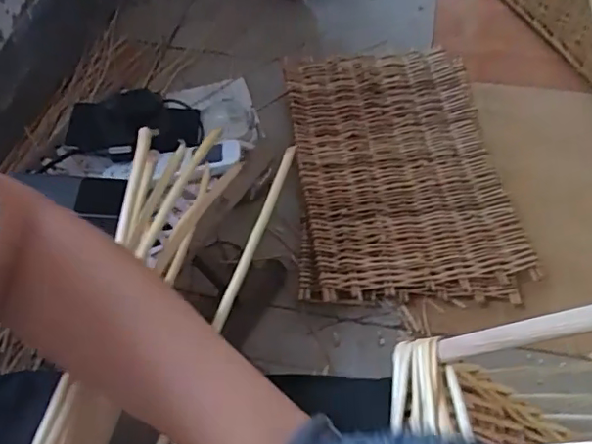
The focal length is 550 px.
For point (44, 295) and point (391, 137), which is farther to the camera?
point (391, 137)

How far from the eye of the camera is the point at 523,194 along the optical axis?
990 millimetres

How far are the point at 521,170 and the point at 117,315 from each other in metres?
0.907

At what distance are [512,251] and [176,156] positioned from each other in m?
0.646

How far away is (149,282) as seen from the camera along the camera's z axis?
0.320 metres

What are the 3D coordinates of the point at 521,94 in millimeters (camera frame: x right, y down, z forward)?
(520, -295, 1258)

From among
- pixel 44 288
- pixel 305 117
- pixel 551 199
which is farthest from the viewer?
pixel 305 117

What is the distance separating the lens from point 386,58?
3.946ft

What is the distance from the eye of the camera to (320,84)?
1.211 meters

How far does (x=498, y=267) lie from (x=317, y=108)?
1.526 ft

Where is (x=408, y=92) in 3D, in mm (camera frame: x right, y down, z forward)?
(241, -277, 1166)

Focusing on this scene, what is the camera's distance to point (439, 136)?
1.085m

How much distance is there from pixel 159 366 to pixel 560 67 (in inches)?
54.43

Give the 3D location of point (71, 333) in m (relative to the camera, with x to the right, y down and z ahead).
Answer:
(-0.124, 0.062, 0.306)

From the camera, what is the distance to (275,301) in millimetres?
888

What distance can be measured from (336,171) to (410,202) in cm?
14.7

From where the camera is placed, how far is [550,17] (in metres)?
1.416

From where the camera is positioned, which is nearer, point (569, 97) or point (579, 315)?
point (579, 315)

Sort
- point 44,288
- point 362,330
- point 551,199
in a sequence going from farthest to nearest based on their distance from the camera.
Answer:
point 551,199 > point 362,330 > point 44,288

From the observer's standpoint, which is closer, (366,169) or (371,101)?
(366,169)

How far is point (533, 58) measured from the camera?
1.369 meters

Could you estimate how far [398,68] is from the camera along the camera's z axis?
1.192 metres

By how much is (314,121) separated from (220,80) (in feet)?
1.041
